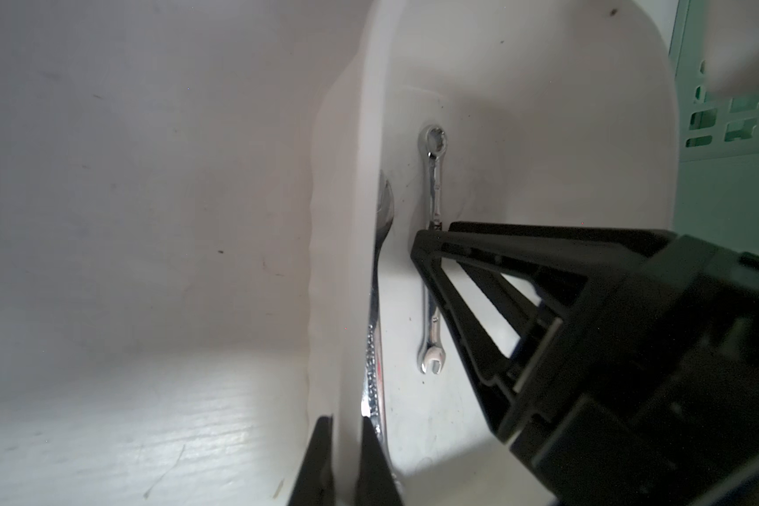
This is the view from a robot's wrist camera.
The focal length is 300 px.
The small wrench is positioned to the gripper's right.
The gripper-frame vertical offset from the gripper line to the small wrench comes out to 2.8 inches up.
The small wrench appears at a camera distance of 5.6 inches.
